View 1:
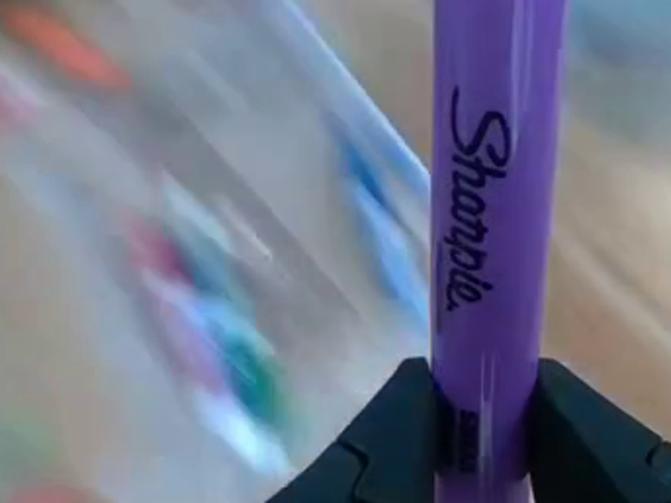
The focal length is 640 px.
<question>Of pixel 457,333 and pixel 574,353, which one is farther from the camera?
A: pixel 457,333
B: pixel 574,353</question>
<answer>B</answer>
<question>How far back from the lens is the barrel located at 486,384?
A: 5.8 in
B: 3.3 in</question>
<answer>B</answer>
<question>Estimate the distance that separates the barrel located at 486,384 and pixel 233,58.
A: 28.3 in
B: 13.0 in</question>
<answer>B</answer>
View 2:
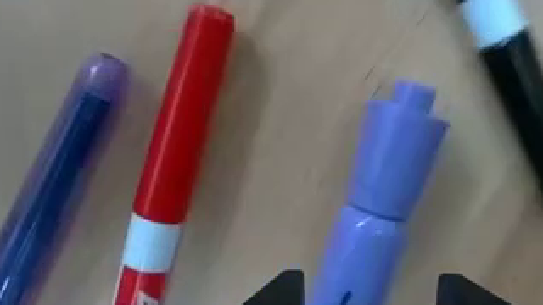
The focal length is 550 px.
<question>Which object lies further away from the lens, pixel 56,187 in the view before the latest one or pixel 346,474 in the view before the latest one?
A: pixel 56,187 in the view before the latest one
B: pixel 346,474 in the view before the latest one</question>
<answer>A</answer>
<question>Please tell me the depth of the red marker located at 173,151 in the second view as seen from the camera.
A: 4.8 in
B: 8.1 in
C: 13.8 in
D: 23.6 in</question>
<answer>A</answer>
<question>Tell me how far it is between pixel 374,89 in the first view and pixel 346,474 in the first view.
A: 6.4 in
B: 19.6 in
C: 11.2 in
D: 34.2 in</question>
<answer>C</answer>
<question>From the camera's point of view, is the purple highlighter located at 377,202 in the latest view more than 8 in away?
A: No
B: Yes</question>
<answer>A</answer>
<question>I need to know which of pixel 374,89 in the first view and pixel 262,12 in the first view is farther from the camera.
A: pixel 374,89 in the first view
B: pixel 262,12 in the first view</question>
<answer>B</answer>
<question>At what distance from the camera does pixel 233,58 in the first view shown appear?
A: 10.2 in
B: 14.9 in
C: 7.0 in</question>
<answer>B</answer>
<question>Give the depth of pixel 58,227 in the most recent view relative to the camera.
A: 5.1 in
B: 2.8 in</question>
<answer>A</answer>
